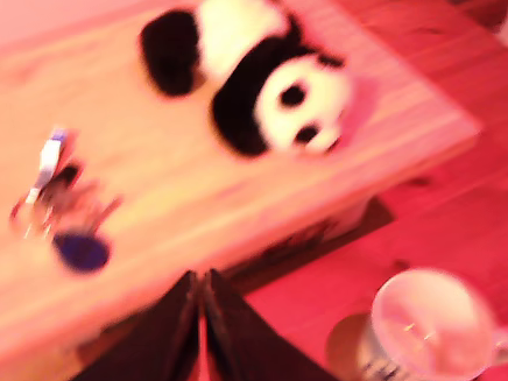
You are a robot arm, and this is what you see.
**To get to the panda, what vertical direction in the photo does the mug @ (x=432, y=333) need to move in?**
Up

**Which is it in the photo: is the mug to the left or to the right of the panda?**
Right

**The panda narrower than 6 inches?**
Yes

